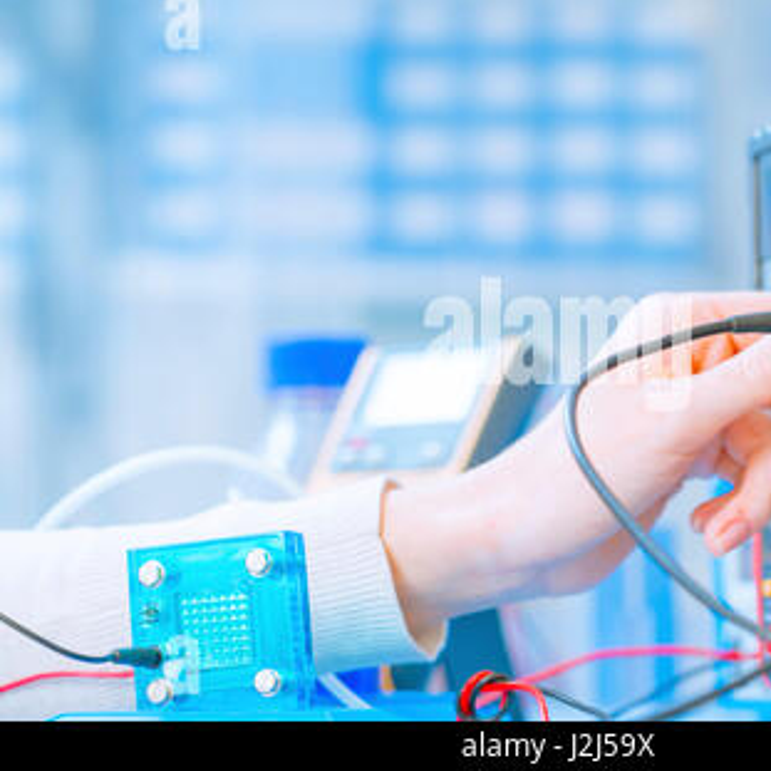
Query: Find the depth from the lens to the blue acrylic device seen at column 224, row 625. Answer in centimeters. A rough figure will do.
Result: 71 cm
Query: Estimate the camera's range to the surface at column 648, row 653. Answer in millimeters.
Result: 952 mm
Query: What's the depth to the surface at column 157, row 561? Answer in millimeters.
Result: 713 mm
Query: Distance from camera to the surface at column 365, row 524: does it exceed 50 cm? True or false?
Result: true
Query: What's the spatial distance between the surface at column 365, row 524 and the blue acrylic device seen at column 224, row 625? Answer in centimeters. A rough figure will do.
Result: 10 cm
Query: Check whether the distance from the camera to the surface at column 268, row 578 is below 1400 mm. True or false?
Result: true
